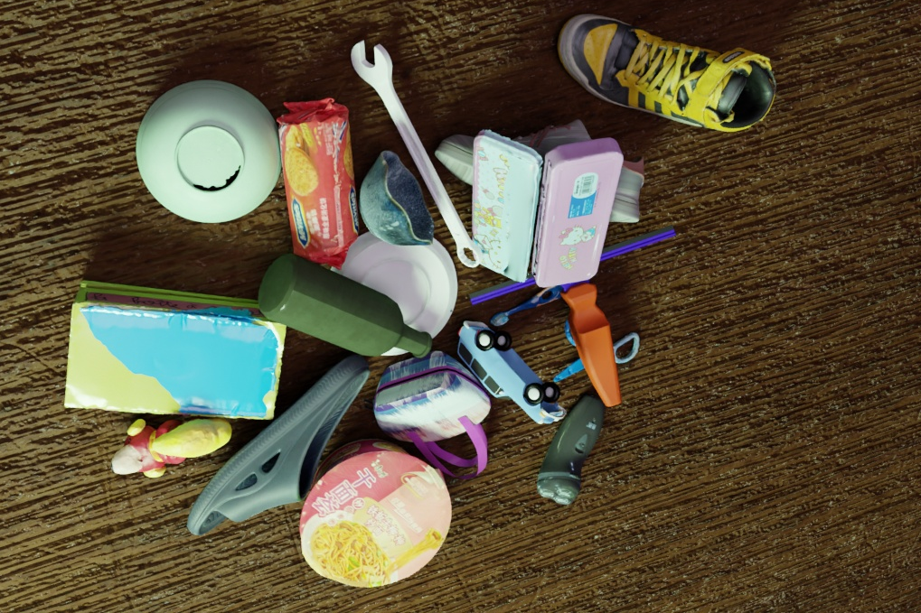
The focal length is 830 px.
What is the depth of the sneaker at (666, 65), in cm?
89.5
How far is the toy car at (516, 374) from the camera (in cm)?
94.7
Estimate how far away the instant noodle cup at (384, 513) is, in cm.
99.1
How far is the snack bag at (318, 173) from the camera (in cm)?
87.3
